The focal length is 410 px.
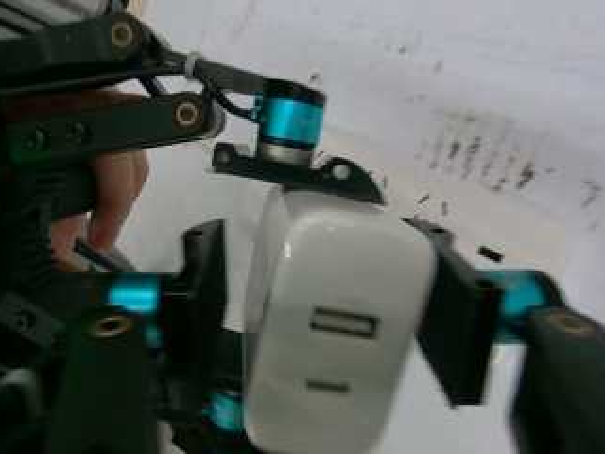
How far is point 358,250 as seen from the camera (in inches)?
2.94

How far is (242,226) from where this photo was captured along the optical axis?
370mm

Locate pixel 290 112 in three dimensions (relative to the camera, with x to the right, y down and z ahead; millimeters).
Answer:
(-3, -29, 103)

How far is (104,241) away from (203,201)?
237 millimetres

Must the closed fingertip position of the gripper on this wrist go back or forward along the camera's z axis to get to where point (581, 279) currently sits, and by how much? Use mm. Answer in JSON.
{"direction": "forward", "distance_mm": 121}

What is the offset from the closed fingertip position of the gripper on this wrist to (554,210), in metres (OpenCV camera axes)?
(0.142, -0.016, 0.131)

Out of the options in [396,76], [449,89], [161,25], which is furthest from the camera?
[161,25]

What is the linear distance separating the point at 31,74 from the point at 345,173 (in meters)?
0.081

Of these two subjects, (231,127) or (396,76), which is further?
(231,127)

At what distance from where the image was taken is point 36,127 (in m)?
0.095

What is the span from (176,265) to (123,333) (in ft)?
1.206

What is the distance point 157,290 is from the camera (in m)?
0.080

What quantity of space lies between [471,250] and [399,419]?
125 millimetres

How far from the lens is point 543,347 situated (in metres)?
0.067

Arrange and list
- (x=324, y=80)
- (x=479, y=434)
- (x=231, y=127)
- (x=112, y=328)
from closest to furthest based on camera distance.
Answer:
1. (x=112, y=328)
2. (x=479, y=434)
3. (x=324, y=80)
4. (x=231, y=127)

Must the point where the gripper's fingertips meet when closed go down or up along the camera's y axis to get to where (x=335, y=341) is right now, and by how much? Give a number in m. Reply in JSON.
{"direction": "down", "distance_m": 0.021}

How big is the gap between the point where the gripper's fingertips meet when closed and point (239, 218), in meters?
0.268

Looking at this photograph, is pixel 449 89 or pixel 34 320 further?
pixel 449 89

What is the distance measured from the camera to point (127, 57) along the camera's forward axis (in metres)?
0.094

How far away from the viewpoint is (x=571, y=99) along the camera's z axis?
0.801 feet

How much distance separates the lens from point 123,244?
47.7 cm

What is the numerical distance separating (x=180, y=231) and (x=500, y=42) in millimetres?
316

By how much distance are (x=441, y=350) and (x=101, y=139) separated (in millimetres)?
92

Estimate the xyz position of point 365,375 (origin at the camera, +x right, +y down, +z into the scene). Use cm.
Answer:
(1.5, 3.6, 10.2)

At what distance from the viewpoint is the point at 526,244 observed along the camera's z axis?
0.224 meters

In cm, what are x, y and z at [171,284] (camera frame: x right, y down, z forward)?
(-2.7, 1.2, 8.1)

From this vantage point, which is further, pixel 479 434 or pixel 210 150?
pixel 210 150
